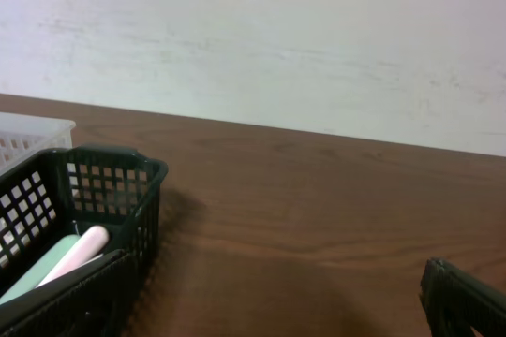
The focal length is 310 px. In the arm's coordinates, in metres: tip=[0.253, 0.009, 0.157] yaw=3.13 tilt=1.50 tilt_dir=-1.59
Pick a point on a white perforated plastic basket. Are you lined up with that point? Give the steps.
White perforated plastic basket: pixel (15, 135)
Spot straight below the gripper: below the image
Offset right in the image: about -0.292 m
Offset up in the image: about 0.247 m
Image right, in the arm's axes = (cos(yaw), sin(yaw)) = (cos(3.13), sin(3.13)) = (-1.000, 0.012)
Image up, in the arm's axes = (-sin(yaw), cos(yaw)) = (-0.012, -1.000)
Move = offset right * image right + offset up * image up = -0.292 * (-1.000, 0.012) + 0.247 * (-0.012, -1.000) = (0.289, -0.251) m
New position = tip + move = (0.253, 0.009) + (0.289, -0.251) = (0.542, -0.242) m
Length of the move = sqrt(0.289^2 + (-0.251)^2) = 0.383 m
Lined up (within 0.02 m)? 0.383 >= 0.02, so no
